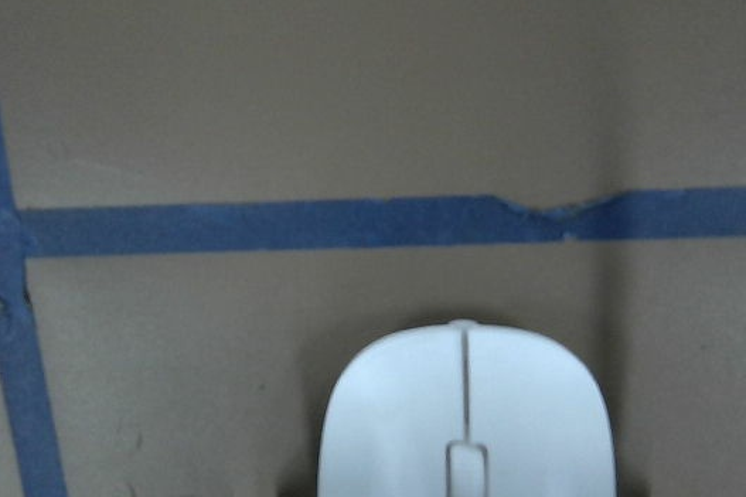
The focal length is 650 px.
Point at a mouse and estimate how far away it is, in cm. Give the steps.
Location: (467, 487)
Edge pixels: (319, 482), (615, 482)
Size in pixels = 615 - 319 = 296 px
Actual size ~ 5.6 cm
Depth = focal length * actual size / size in pixels = 650 * 5.6 / 296 = 12.3 cm
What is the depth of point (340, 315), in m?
0.137
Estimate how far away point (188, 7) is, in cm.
12.2
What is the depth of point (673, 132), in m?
0.126
